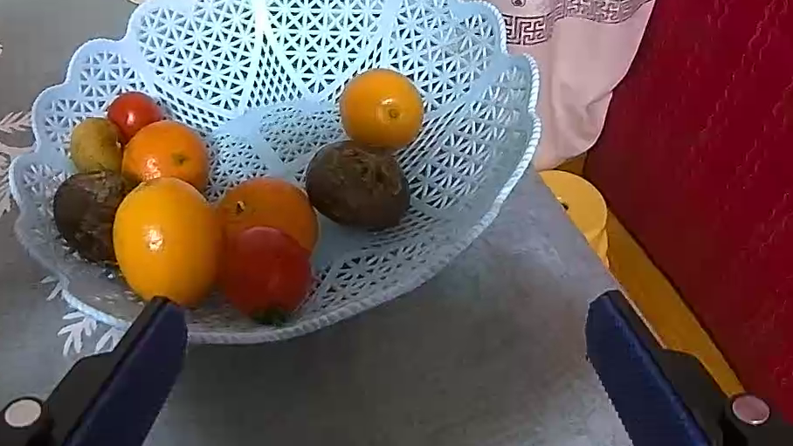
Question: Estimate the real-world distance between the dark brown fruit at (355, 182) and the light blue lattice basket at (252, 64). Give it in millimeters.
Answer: 118 mm

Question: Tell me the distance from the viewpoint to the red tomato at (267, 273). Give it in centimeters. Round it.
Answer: 16 cm

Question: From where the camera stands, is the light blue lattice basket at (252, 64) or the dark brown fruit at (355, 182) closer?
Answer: The dark brown fruit

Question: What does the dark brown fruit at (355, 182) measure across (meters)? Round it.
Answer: 0.04 m

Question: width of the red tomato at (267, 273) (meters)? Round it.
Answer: 0.03 m

